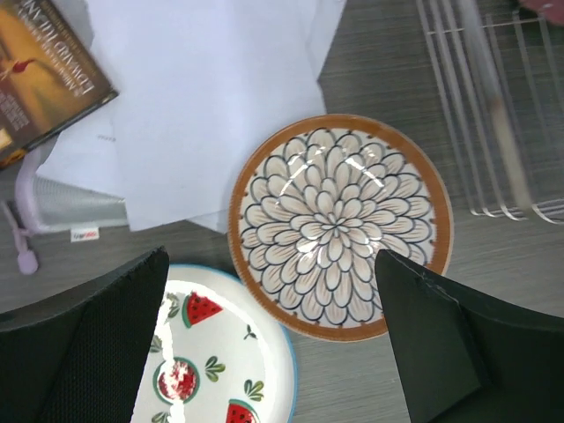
Do you need to move left to be aligned with the fruit plate at pixel x=220, y=366? Reply YES or NO.
YES.
To center the gripper on the book at pixel x=54, y=84, go left or right?
Left.
how far do I still have to push forward to be even with the fruit plate at pixel x=220, y=366
I need it in cm.
1.2 centimeters.
